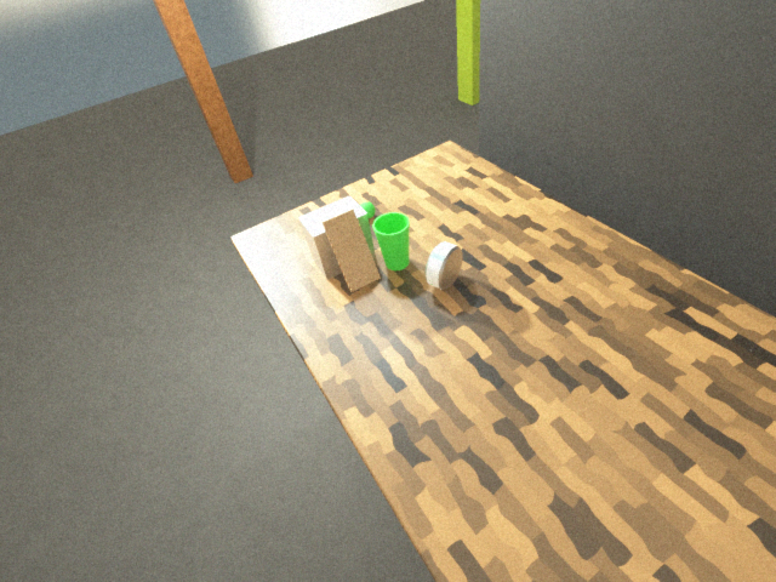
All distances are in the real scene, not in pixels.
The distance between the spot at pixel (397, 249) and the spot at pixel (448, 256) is 0.112 m.
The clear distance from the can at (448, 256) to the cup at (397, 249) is 0.066 m.
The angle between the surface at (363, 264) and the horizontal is 62°.
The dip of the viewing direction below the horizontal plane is 45°.
